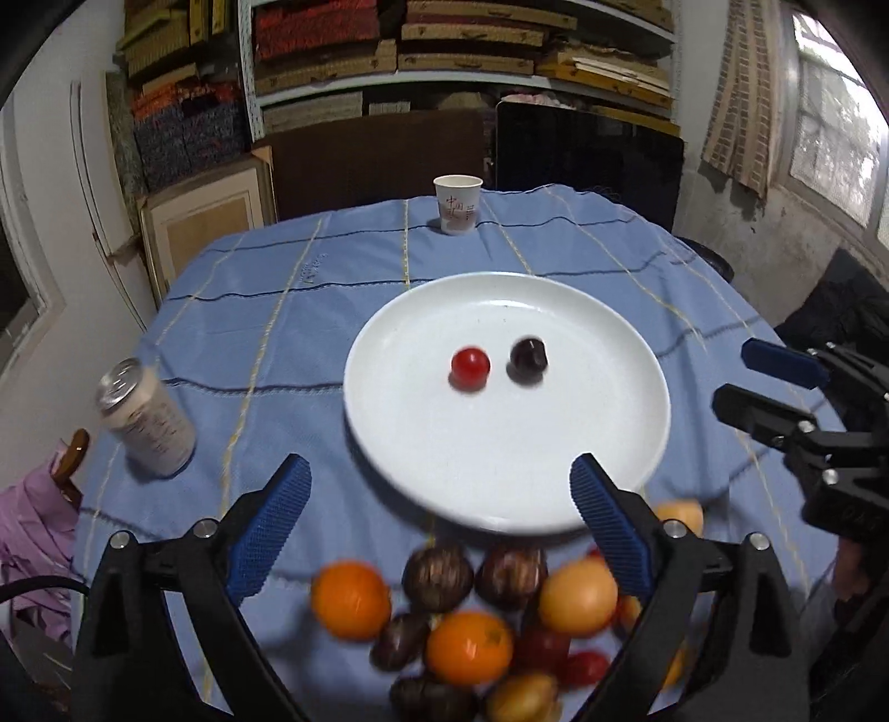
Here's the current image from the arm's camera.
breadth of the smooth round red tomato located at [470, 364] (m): 0.030
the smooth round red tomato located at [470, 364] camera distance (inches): 10.2
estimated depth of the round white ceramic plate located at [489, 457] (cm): 23.1
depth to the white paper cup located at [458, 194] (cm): 44.4
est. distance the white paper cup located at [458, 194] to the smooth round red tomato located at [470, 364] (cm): 30.6
